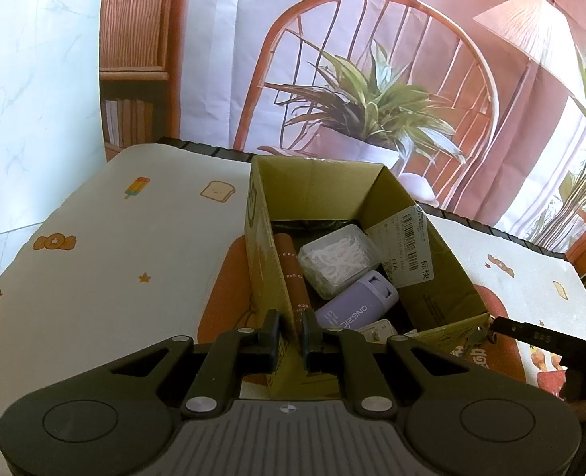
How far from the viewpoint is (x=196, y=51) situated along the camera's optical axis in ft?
1.301

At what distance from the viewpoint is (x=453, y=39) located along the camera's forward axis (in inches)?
12.41

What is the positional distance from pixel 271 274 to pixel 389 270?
0.160 meters

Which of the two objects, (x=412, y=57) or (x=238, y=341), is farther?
(x=412, y=57)

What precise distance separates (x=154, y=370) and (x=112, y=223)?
0.307m

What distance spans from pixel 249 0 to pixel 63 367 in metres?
0.507

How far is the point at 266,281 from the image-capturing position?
0.659 feet

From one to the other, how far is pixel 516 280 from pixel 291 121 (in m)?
0.464

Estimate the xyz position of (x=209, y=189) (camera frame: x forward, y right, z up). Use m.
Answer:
(0.391, -0.114, 0.067)

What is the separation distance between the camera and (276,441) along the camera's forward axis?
0.149 feet

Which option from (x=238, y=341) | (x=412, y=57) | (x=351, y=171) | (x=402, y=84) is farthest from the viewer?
(x=402, y=84)

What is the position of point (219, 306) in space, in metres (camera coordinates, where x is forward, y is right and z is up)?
(0.263, -0.068, -0.063)

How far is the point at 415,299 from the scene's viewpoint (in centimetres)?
26.1

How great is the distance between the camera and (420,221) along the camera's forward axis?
0.263 meters

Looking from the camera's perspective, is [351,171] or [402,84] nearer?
[351,171]

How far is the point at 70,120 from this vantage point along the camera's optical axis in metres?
0.728

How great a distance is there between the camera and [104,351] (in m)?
0.200

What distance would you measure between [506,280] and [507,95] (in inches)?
11.78

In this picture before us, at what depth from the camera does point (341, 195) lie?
32.8 cm

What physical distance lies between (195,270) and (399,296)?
8.17 inches

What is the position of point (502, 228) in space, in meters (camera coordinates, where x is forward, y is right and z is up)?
(0.507, 0.438, 0.023)

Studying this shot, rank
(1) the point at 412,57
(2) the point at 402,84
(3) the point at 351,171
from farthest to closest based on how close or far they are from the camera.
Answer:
(2) the point at 402,84 > (1) the point at 412,57 > (3) the point at 351,171

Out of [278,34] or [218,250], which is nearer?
[218,250]
